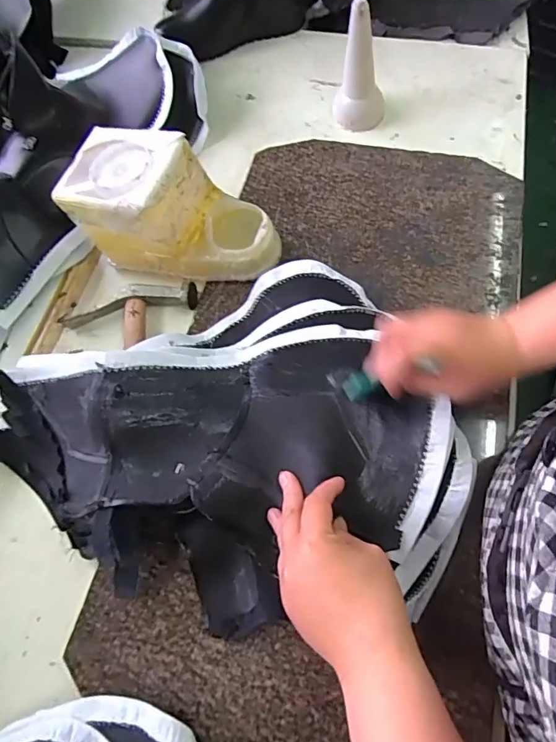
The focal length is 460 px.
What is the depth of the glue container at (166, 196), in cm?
50.0
